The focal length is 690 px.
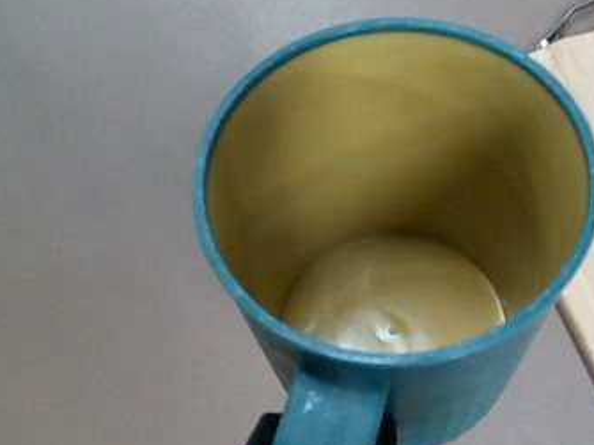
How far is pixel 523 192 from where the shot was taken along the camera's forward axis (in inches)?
6.47

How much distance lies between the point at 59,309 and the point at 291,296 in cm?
27.7

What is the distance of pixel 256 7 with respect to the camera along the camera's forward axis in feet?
1.546

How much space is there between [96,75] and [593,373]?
1.224 feet

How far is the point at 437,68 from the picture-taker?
0.157 m

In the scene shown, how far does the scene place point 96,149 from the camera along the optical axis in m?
0.467

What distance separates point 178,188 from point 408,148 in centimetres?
29.3

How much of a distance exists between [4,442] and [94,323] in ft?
0.293

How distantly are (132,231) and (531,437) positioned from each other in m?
0.280

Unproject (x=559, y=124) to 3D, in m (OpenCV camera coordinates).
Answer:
(0.055, -0.020, 0.139)

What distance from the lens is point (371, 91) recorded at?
6.58 inches

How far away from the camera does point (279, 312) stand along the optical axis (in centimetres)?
21.1

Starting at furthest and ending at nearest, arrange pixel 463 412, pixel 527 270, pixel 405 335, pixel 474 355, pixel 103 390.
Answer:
pixel 103 390 → pixel 405 335 → pixel 527 270 → pixel 463 412 → pixel 474 355

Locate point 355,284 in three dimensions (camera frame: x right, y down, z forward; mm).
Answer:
(19, 20, 218)

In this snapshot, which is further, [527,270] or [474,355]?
[527,270]

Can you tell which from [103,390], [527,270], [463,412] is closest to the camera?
[463,412]

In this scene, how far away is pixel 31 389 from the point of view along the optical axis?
0.444 m

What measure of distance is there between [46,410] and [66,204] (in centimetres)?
13.0

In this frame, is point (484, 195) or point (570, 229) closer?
point (570, 229)

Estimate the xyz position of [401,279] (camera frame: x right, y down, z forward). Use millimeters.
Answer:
(33, 18, 216)

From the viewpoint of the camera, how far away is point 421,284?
213 mm

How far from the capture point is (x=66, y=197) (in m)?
0.464
